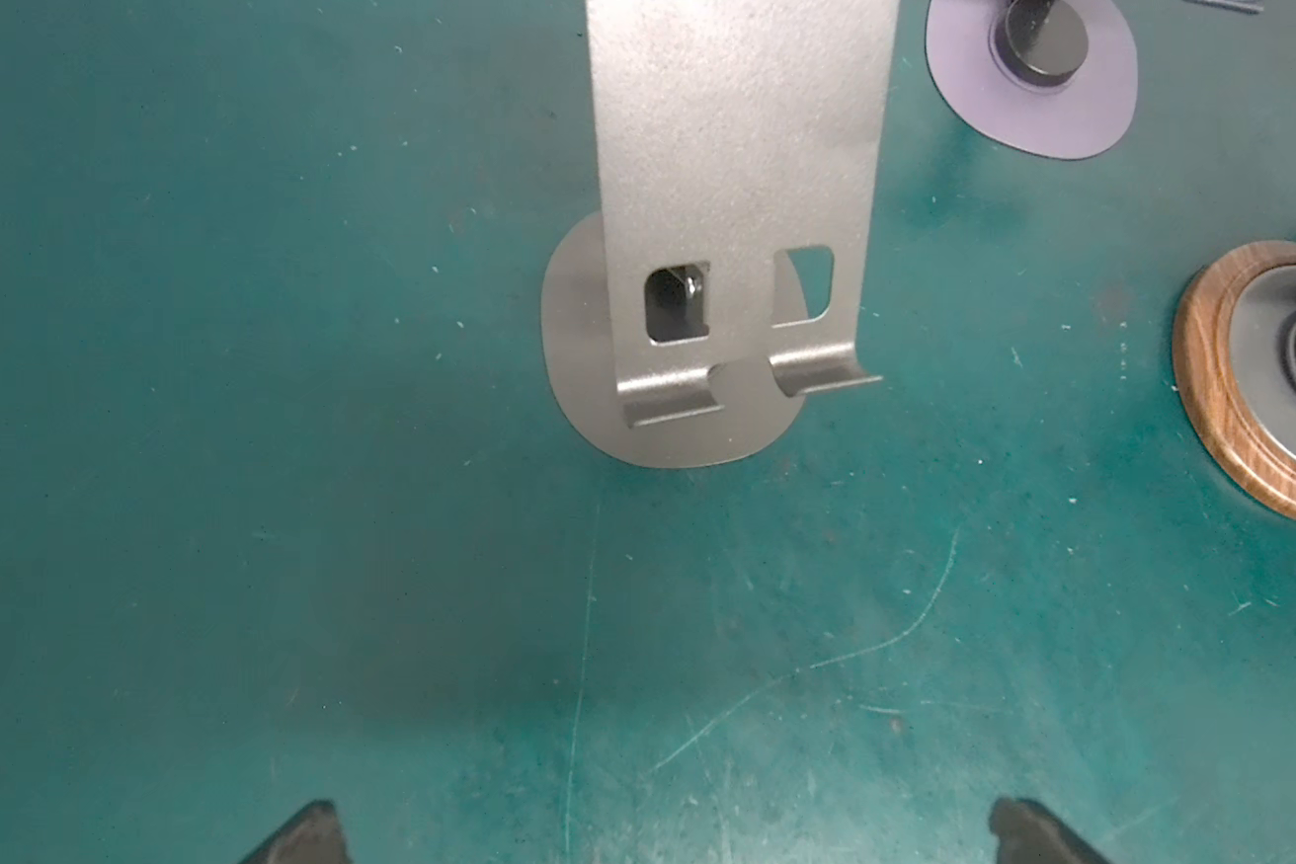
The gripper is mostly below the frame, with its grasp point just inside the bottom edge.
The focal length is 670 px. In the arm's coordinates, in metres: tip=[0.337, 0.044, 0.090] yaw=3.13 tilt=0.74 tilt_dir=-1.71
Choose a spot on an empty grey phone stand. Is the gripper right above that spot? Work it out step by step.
Empty grey phone stand: at (730, 196)
Where the gripper would land: (625, 770)
Error right in the picture ≈ 0.015 m
Error up in the picture ≈ 0.108 m
Picture right, in the arm's axes = (cos(yaw), sin(yaw)) = (cos(3.13), sin(3.13)) = (-1.000, 0.012)
Picture up, in the arm's axes = (-sin(yaw), cos(yaw)) = (-0.012, -1.000)
Move = error right × picture right + error up × picture up = 0.015 × (-1.000, 0.012) + 0.108 × (-0.012, -1.000) = (-0.016, -0.108) m
Goal = tip + move = (0.337, 0.044) + (-0.016, -0.108) = (0.321, -0.064) m
Distance to move = √((-0.016)² + (-0.108)²) = 0.109 m
Lined up (within 0.02 m)? 0.109 ≥ 0.02, so no
